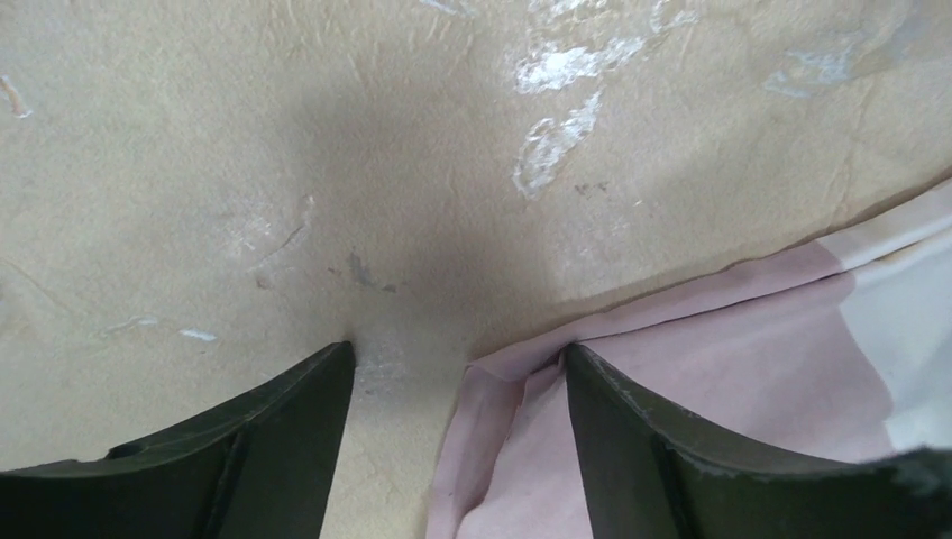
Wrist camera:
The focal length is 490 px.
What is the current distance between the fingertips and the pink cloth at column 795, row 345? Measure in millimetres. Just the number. 117
